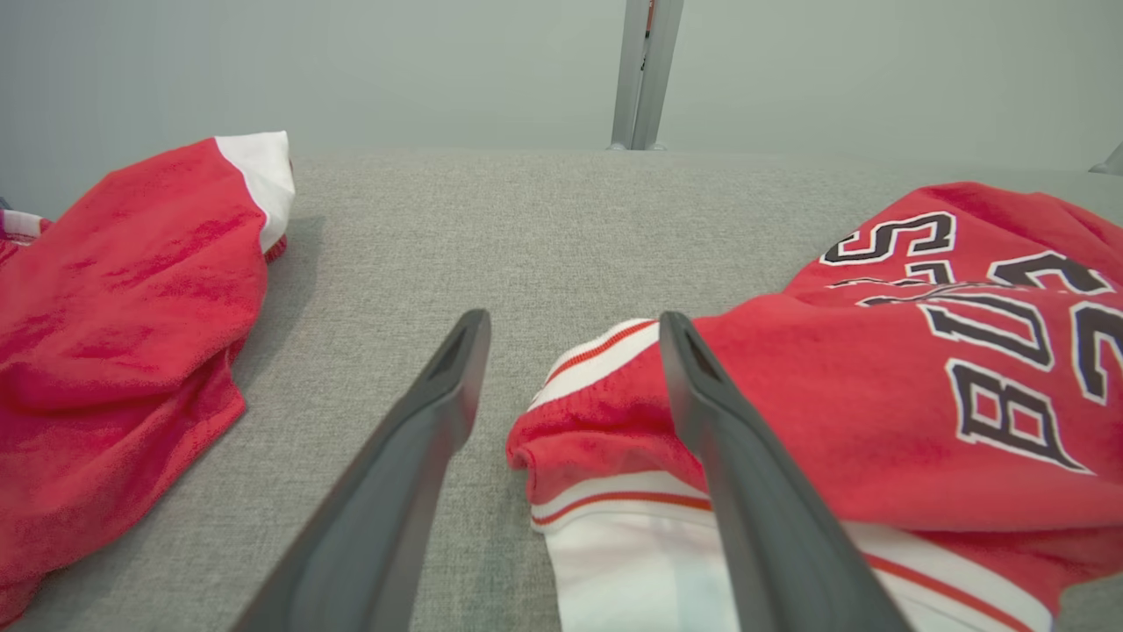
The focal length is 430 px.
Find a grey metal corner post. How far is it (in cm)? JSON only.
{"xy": [645, 64], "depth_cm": 59.8}
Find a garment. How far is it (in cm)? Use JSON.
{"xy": [926, 369], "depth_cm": 12.5}
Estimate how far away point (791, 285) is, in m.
0.211
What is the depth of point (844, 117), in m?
0.664
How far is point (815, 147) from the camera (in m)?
0.688
